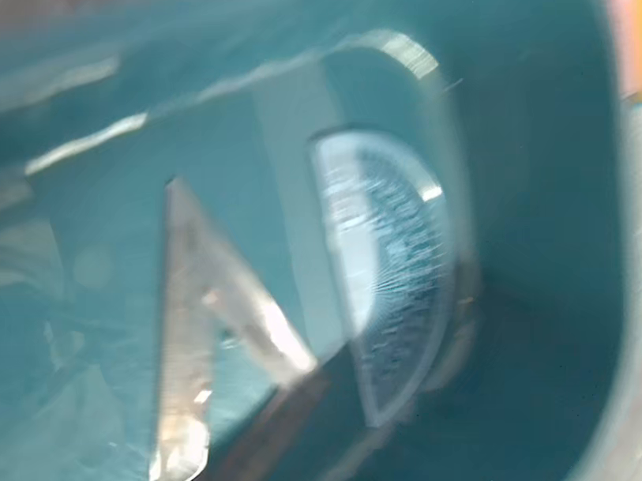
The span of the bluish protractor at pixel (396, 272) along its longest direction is 10cm.
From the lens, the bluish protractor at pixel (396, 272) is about 20cm away.
